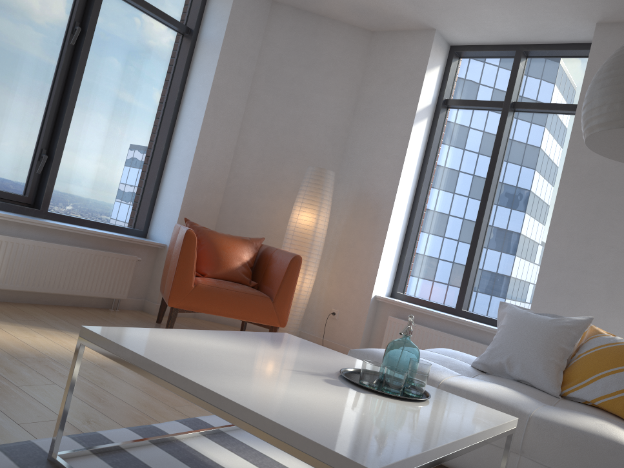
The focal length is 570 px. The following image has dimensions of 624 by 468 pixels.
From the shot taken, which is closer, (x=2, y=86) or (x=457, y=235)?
(x=2, y=86)

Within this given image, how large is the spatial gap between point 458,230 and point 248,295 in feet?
6.98

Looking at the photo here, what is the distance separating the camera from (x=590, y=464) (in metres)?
2.24

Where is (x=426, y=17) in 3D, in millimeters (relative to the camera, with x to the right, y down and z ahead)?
(972, -1840, 4863)

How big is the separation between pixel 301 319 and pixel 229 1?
280cm

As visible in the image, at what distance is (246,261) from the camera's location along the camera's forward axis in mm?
4349

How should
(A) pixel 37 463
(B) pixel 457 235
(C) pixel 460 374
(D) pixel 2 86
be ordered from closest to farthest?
1. (A) pixel 37 463
2. (C) pixel 460 374
3. (D) pixel 2 86
4. (B) pixel 457 235

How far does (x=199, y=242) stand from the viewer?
4.29 metres

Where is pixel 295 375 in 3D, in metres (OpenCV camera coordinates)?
(-0.05, 0.46, 1.87)

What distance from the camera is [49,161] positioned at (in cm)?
426

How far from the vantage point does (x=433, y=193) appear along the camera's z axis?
5306mm

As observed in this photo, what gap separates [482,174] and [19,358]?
3887 millimetres

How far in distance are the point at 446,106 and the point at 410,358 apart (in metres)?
3.80

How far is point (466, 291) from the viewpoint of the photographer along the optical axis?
4859mm

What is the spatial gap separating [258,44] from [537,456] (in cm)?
415

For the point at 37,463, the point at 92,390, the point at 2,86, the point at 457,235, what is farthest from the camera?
the point at 457,235

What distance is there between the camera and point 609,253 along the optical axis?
3.98 m

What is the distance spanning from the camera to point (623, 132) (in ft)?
6.09

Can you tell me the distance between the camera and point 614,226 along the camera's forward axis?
13.1ft

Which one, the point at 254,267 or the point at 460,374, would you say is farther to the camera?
the point at 254,267

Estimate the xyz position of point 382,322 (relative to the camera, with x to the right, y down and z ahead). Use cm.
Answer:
(62, 78, 504)

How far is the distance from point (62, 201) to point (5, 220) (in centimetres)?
66

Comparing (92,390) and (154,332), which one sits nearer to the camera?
(154,332)
